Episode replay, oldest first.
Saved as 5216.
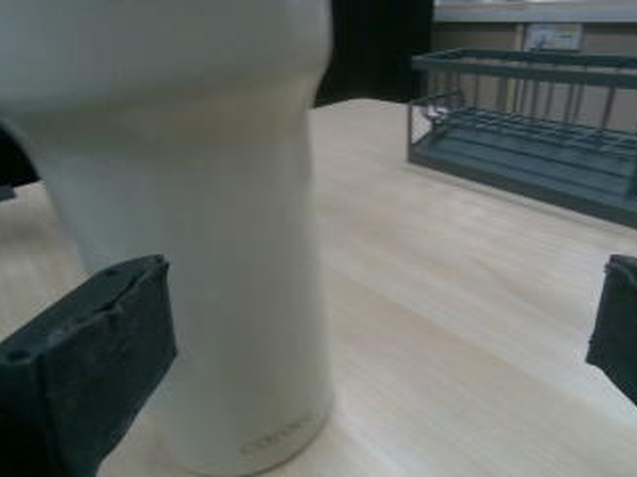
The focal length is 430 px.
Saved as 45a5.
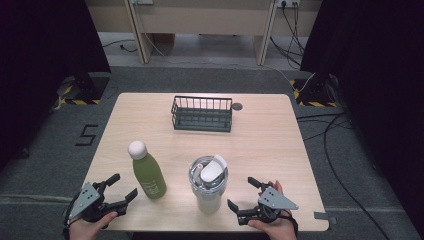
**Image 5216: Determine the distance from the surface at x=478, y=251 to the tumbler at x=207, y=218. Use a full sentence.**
Measured in 3D, the distance from the surface at x=478, y=251 to the tumbler at x=207, y=218 is 22.4 centimetres.

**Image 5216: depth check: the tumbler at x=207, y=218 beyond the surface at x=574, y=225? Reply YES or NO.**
NO

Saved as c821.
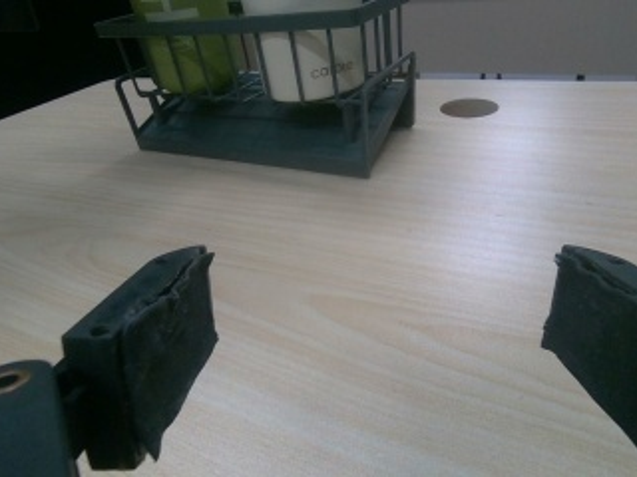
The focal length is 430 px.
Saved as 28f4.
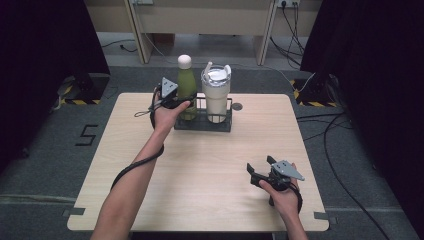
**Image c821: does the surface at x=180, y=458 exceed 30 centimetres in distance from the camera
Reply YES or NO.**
NO

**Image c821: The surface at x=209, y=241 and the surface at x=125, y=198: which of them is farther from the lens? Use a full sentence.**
Between the surface at x=125, y=198 and the surface at x=209, y=241, the one that lies farther from the camera is the surface at x=125, y=198.

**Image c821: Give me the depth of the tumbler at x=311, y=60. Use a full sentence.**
Relative to the camera, the tumbler at x=311, y=60 sits at a depth of 27.4 centimetres.

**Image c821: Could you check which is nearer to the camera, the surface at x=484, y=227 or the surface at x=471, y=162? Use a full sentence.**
Of the surface at x=471, y=162 and the surface at x=484, y=227, the one nearer the lens is the surface at x=484, y=227.

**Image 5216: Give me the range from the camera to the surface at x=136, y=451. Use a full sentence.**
The range from the camera to the surface at x=136, y=451 is 17.7 centimetres.

